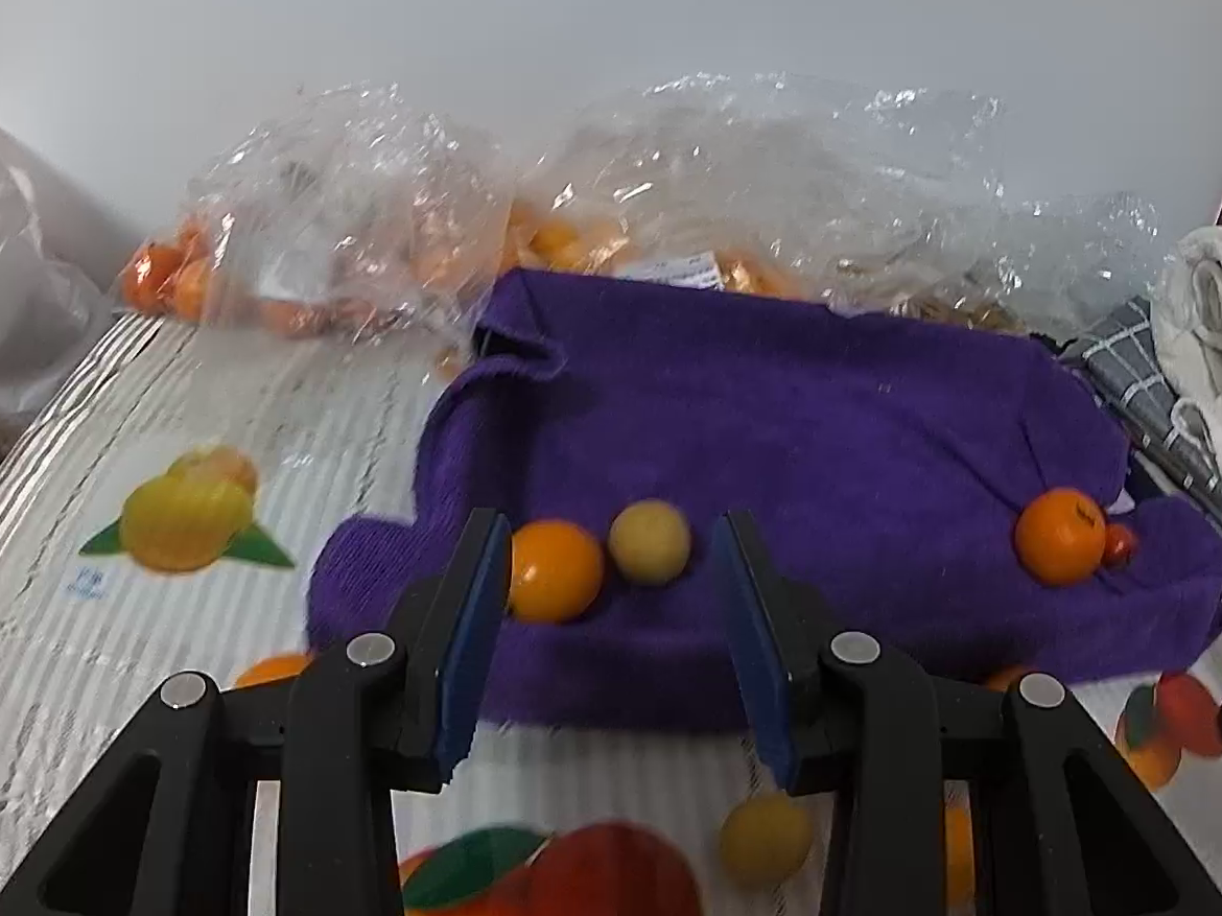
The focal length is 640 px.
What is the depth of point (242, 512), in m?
0.204
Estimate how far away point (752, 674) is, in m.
0.079
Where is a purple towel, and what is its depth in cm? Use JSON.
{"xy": [885, 451], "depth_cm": 28.3}
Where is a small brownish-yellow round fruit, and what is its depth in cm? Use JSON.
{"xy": [648, 536], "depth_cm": 19.7}
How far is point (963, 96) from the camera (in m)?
0.322
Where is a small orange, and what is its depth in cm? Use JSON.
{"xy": [1059, 532], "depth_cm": 20.6}
